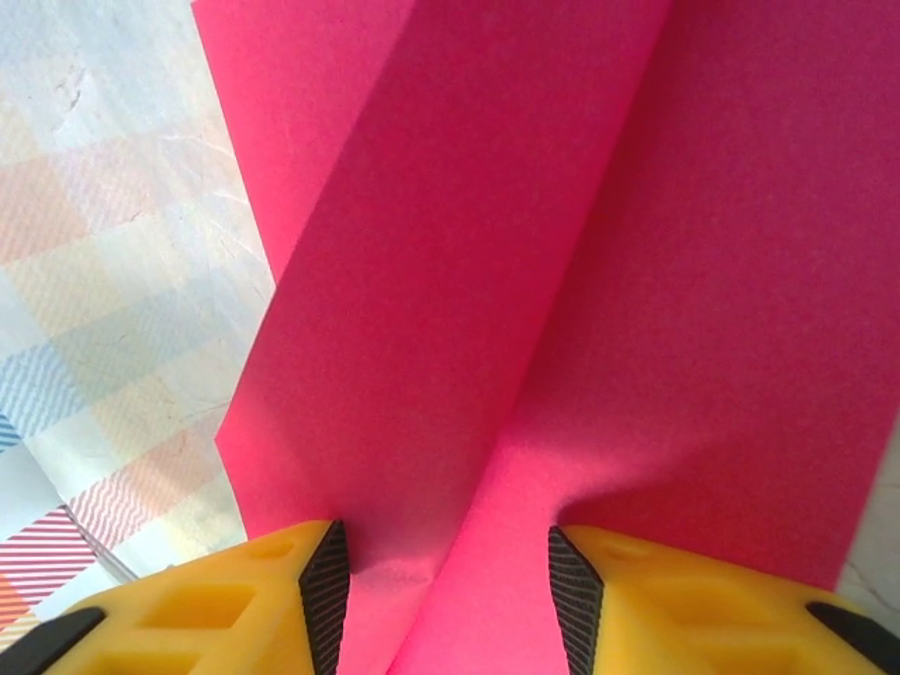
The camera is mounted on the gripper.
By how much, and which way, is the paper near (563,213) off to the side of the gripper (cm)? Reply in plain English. The TCP must translate sideways to align with the paper near (563,213), by 1.2 centimetres to the right.
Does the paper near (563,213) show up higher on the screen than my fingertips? Yes.
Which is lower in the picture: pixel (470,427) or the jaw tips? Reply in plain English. The jaw tips are lower in the picture.
